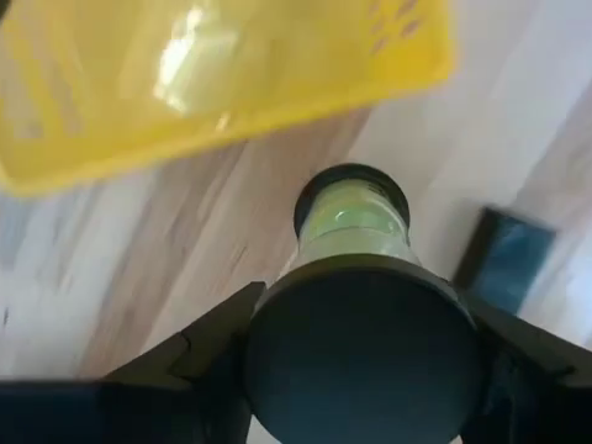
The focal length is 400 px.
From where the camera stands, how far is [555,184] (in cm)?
19.9

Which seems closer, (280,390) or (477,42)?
(280,390)

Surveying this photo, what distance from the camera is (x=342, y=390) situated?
0.07 meters

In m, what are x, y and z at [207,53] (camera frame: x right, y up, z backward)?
(-0.038, 0.073, -0.174)

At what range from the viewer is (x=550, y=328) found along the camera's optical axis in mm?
220

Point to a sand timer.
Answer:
(350, 228)

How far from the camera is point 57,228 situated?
19.0 centimetres

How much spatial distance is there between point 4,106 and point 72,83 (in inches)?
1.66

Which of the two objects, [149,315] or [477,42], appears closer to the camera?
[477,42]

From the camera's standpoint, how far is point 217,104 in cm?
17.9

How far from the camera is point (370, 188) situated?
14.1cm

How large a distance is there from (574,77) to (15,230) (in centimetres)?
27.5

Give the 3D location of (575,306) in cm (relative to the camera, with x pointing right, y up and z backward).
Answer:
(15.8, -4.8, -21.7)

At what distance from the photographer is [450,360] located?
2.74 inches

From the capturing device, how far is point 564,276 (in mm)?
212

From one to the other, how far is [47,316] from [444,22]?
0.709 ft

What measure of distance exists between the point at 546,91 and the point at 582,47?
0.03m

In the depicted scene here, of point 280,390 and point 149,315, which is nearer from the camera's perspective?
point 280,390
